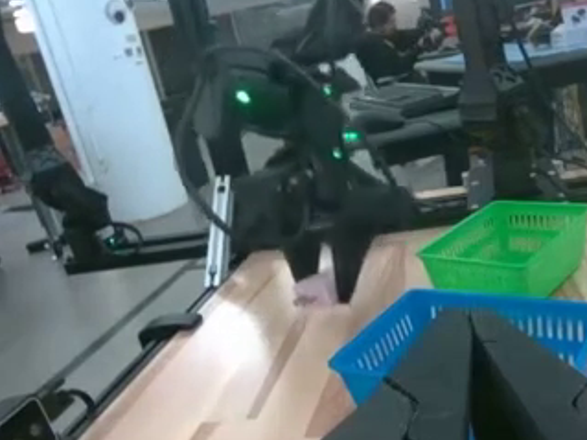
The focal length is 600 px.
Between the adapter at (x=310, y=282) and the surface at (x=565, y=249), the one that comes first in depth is the surface at (x=565, y=249).
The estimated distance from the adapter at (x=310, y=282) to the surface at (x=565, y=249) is 9.6 in.
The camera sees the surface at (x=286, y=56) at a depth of 21.3 in.
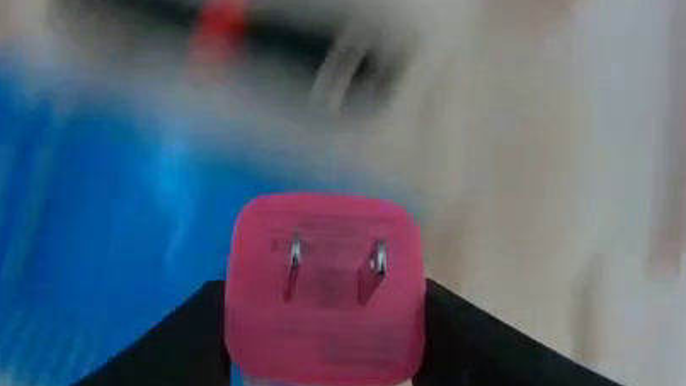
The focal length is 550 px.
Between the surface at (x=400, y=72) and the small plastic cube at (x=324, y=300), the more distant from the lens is the surface at (x=400, y=72).
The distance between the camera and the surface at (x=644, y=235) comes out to 9.7 in.
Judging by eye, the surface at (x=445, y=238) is 9.6 in from the camera.
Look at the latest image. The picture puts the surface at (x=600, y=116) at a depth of 9.4 in.
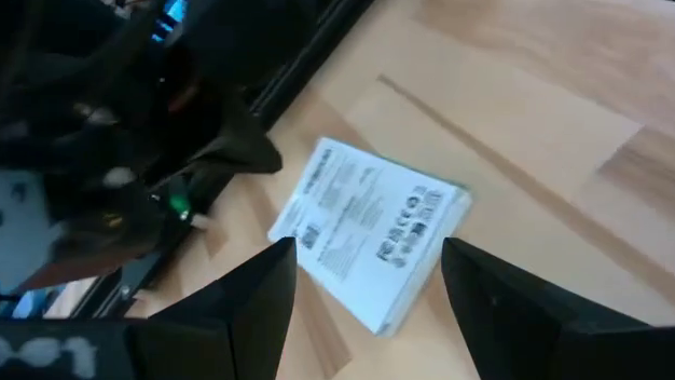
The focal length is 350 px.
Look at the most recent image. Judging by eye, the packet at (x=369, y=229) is 8.9 in from the camera.
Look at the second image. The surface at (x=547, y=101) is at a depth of 9.3 in.
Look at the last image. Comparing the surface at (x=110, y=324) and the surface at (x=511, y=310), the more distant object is the surface at (x=511, y=310).
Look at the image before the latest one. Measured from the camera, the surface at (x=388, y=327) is 3.4 in away.
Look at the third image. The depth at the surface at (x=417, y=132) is 9.4 in.
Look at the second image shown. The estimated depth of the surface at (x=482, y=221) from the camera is 9.6 in.
